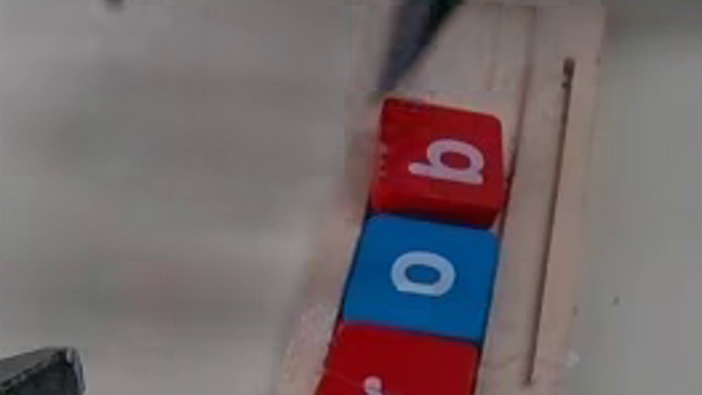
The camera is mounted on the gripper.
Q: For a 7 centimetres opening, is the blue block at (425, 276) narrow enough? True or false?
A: true
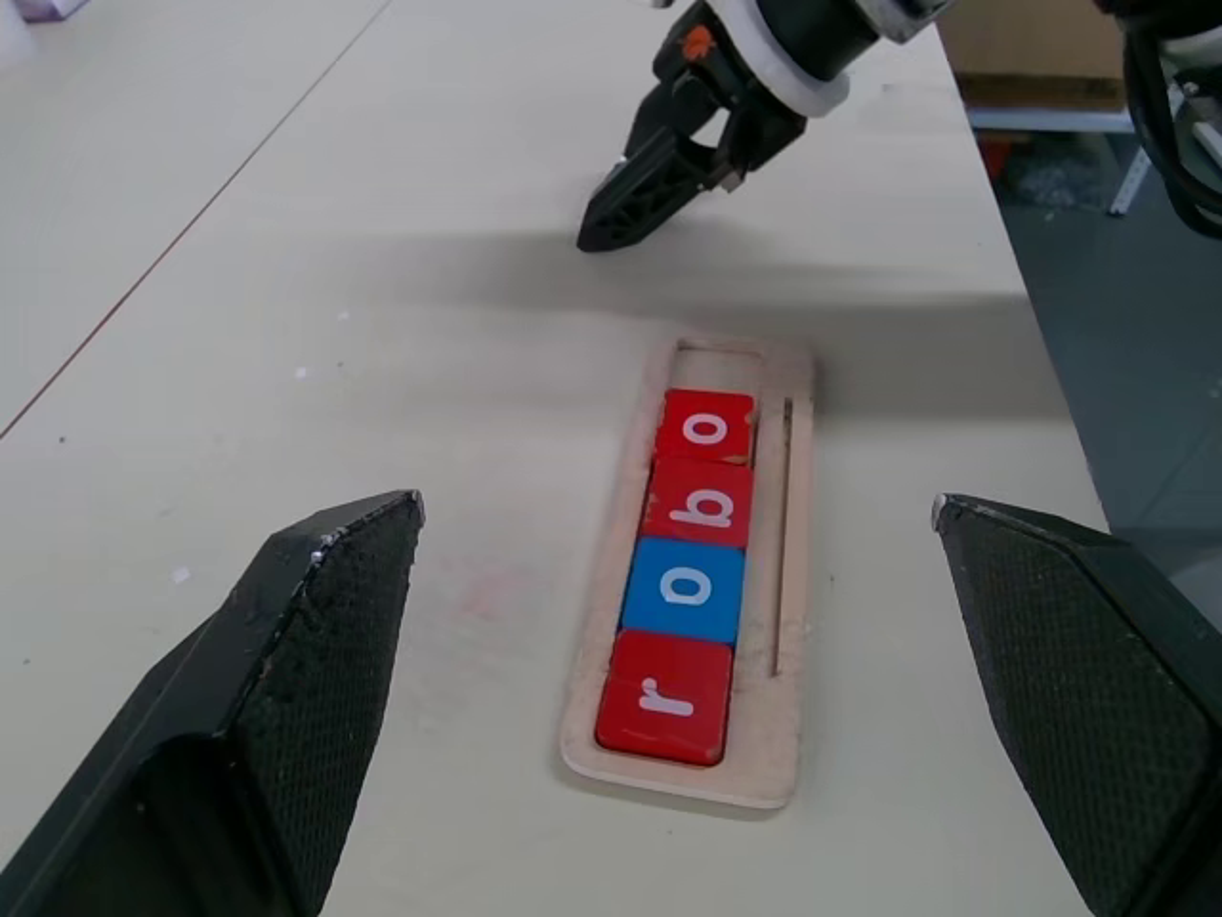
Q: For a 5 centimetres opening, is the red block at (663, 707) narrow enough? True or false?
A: true
